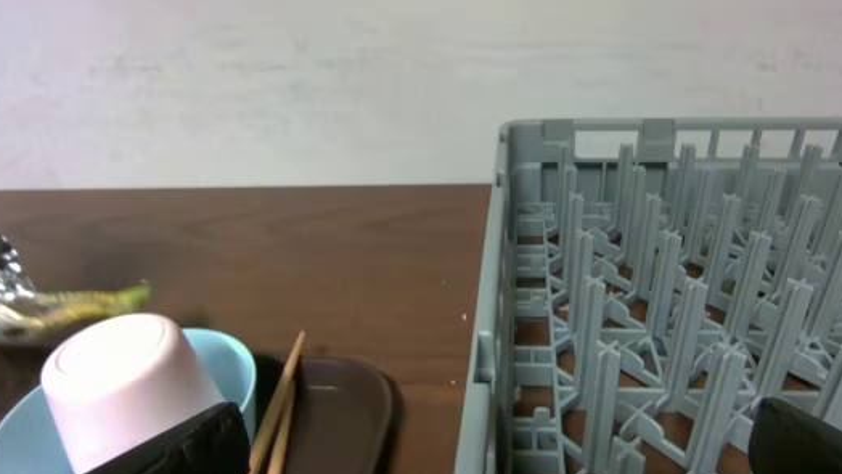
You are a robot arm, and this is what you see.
To bring the pale round cup at <129, 384> to the horizontal middle of the image, push it to the right.
Carrying the tray at <343, 418> to the small light-blue bowl at <26, 465> means a horizontal move to the left in the frame.
The small light-blue bowl at <26, 465> is the target; the vertical direction the pale round cup at <129, 384> needs to travel in the image is down.
